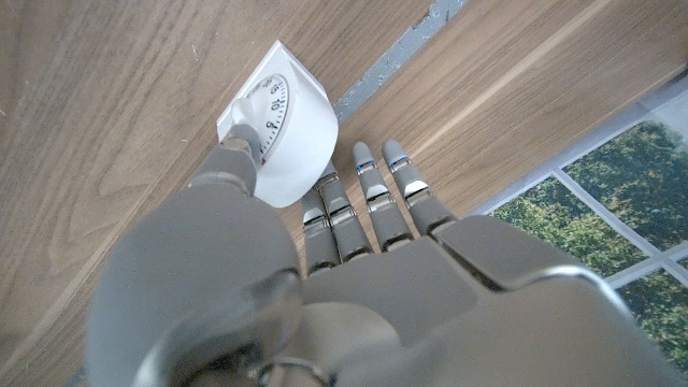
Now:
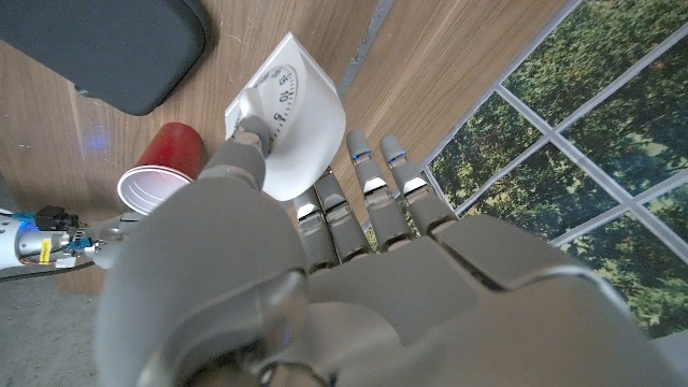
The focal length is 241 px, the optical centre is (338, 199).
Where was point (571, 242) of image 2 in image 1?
out of view
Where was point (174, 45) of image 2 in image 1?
out of view
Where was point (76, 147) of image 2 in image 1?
out of view
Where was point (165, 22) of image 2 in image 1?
out of view
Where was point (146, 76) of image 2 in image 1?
out of view
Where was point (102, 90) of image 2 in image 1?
out of view
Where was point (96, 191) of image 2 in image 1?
out of view
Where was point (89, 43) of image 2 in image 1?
out of view
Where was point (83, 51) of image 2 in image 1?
out of view
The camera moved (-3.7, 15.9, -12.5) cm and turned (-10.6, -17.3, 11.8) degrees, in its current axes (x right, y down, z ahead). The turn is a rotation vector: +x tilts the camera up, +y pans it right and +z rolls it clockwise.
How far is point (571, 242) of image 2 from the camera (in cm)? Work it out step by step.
In image 1: out of view, so can't triangulate
Estimated depth: about 35.6 cm
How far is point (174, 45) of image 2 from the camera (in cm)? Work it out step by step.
In image 1: out of view, so can't triangulate
Estimated depth: about 27.0 cm
